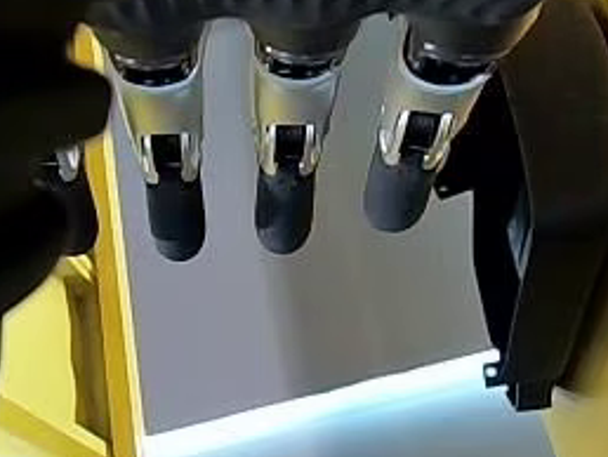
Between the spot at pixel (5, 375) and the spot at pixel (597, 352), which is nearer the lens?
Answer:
spot at pixel (597, 352)
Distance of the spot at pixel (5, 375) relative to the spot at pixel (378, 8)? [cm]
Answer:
39.3
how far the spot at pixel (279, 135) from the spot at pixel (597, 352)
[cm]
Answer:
22.6
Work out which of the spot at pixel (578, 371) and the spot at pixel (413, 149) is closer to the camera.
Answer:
spot at pixel (413, 149)
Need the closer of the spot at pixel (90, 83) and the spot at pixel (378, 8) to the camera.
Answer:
spot at pixel (90, 83)
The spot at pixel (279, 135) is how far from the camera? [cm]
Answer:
16.6
